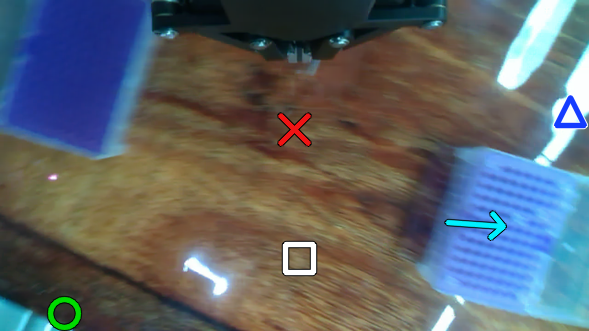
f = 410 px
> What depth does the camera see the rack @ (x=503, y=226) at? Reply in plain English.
The rack @ (x=503, y=226) is at a depth of 335mm.
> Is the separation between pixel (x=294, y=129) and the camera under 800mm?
yes
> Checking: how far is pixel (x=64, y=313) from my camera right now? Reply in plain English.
Along the camera's viewing axis, pixel (x=64, y=313) is 369mm out.
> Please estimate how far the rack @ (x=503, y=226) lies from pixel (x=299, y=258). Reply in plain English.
The distance of the rack @ (x=503, y=226) from pixel (x=299, y=258) is about 172mm.
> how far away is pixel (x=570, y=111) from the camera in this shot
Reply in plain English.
Pixel (x=570, y=111) has a depth from the camera of 376mm.
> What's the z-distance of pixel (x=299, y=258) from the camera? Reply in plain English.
Pixel (x=299, y=258) sits 376mm from the camera.
